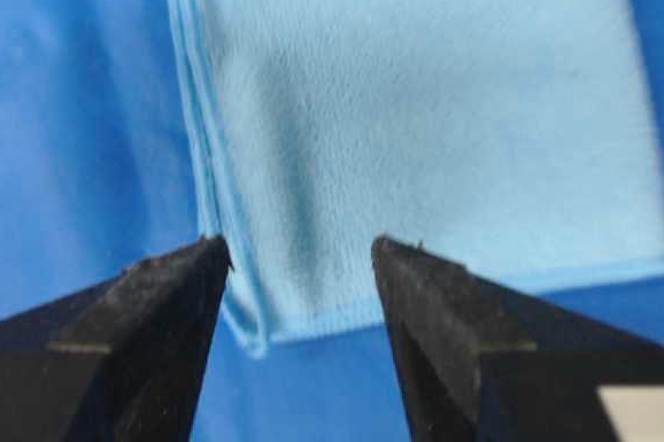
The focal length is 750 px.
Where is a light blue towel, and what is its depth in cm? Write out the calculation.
Location: (439, 92)
Edges: (191, 149), (643, 69)
Apparent size = sqrt((643 - 191)**2 + (149 - 69)**2) = 459 px
True size ~ 15.0 cm
Depth = focal length * true size / apparent size = 750 * 15.0 / 459 = 24.5 cm
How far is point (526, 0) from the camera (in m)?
0.242
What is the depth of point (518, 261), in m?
0.237
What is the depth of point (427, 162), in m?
0.238
